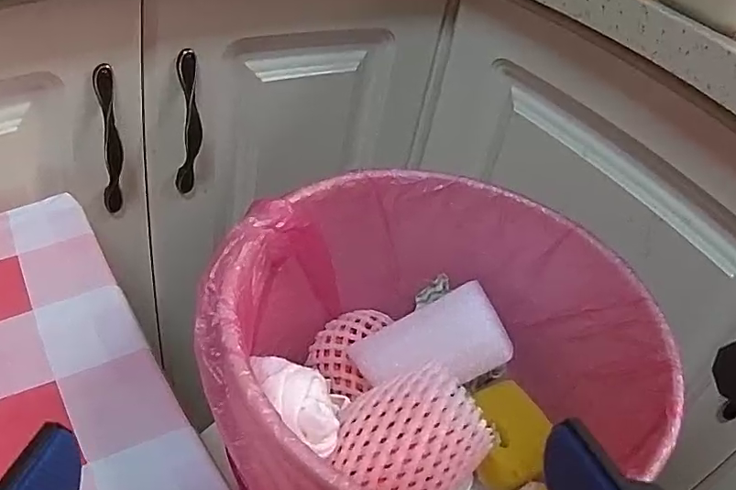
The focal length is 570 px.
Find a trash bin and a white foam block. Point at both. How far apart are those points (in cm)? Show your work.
Trash bin: at (619, 310), depth ≈ 29.2 cm
White foam block: at (431, 332), depth ≈ 31.7 cm
Offset across the image ≈ 11.0 cm
Depth offset = 31.7 − 29.2 = 2.5 cm
Total distance = √(offset across the image² + depth offset²) = √(11.0² + 2.5²) = 11.3 cm
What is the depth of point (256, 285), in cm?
28.6
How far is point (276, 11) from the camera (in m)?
0.407
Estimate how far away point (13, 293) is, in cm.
31.6
